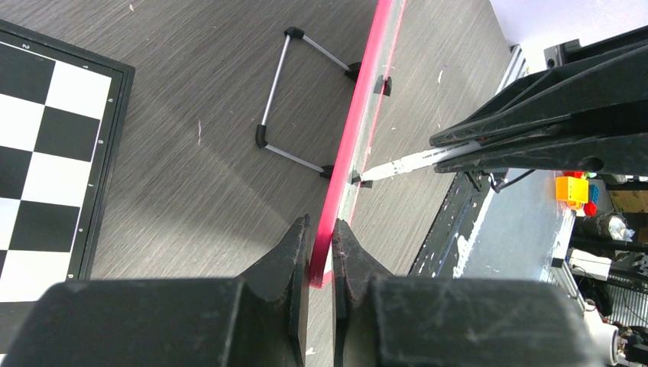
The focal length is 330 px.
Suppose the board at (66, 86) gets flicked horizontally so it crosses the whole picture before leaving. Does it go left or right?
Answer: right
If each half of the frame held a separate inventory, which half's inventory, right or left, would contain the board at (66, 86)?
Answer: left
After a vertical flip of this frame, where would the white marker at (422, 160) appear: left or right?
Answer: right
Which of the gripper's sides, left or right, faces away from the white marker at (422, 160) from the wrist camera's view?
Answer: left
